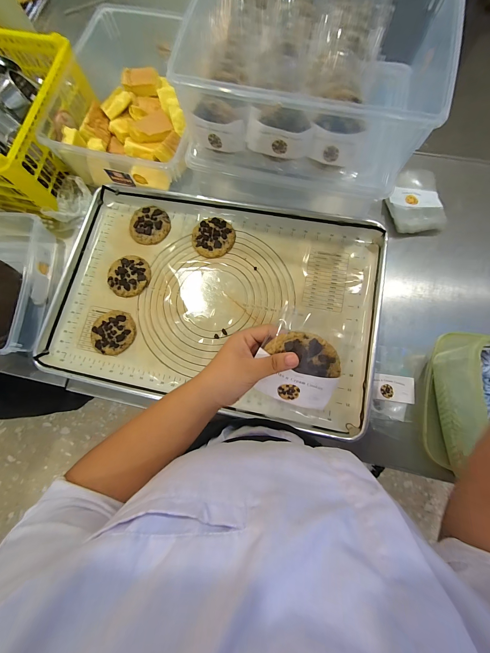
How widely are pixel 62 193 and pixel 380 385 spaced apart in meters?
0.772

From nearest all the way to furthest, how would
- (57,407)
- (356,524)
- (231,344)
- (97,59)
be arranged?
1. (356,524)
2. (231,344)
3. (97,59)
4. (57,407)

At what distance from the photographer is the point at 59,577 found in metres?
0.138

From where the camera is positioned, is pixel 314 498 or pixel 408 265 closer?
pixel 314 498

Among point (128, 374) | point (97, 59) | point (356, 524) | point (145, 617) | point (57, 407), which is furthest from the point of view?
point (57, 407)

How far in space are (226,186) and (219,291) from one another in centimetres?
24.2

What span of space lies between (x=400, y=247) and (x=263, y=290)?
0.304 meters

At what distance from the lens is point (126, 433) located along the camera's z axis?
0.876 ft

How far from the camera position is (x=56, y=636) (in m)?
0.123

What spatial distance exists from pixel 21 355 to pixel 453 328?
86.7 cm

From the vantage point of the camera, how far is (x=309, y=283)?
1.602ft

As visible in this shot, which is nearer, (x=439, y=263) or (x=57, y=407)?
(x=439, y=263)

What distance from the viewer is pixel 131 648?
0.120 m

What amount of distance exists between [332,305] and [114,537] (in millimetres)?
438

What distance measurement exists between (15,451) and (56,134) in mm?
1308

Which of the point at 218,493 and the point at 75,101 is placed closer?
the point at 218,493

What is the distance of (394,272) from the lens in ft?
1.719

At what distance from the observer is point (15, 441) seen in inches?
44.97

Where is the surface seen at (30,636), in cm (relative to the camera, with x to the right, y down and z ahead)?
(-10.3, 14.9, 12.2)

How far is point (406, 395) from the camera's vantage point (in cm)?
46.7

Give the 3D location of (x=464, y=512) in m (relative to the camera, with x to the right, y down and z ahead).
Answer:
(0.226, 0.192, 0.262)

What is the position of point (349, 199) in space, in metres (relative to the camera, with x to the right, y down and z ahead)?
(0.198, -0.241, 0.482)

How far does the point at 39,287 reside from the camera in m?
0.511
